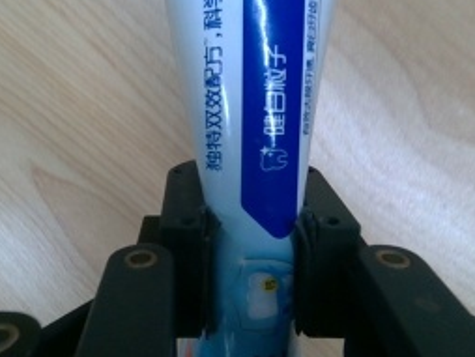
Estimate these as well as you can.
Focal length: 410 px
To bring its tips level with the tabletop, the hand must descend 5cm.
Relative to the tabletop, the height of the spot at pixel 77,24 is 0cm.
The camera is 16cm above the tabletop.
